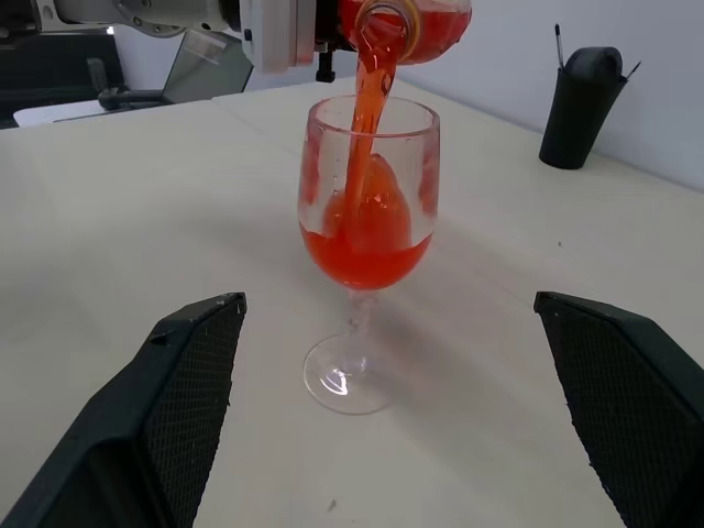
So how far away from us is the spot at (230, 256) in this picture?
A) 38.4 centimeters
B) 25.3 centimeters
A
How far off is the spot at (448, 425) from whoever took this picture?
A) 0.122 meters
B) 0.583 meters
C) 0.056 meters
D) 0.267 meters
D
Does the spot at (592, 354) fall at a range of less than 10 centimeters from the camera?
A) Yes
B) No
A
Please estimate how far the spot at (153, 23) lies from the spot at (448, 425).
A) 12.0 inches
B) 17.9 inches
A
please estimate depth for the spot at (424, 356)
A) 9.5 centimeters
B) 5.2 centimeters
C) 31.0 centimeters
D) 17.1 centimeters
C
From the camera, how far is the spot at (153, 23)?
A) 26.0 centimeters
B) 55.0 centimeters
A
